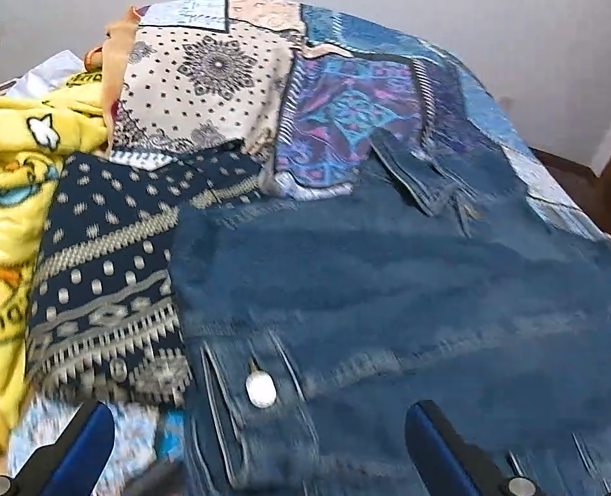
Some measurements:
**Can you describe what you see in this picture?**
A blue denim garment is spread out over a patchwork cover, with a dark patterned cloth and a bright yellow printed fabric to its left.

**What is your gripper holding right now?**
Nothing

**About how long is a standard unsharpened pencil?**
A standard unsharpened pencil is about 19 centimetres long.

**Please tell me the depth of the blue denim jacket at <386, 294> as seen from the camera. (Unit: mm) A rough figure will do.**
275 mm

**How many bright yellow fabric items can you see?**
There is one bright yellow fabric item.

